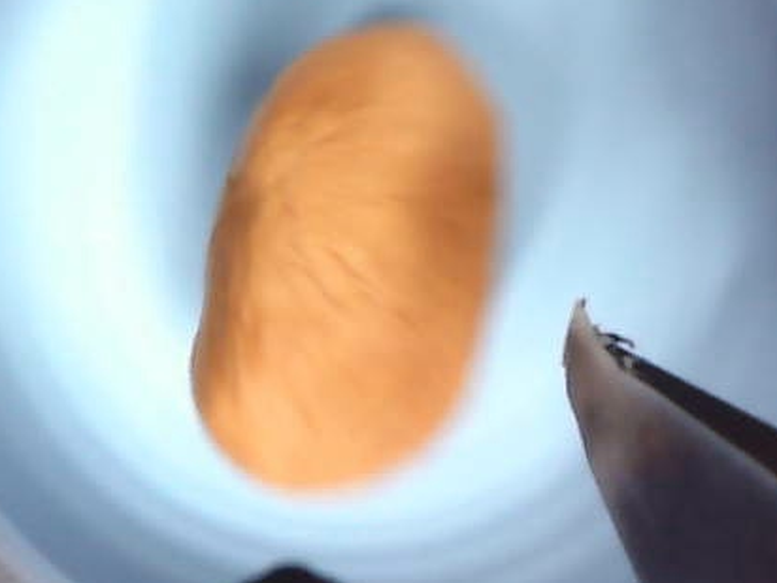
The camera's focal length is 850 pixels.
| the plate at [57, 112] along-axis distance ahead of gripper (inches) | 3 |
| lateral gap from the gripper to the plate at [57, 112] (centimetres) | 5 to the left |
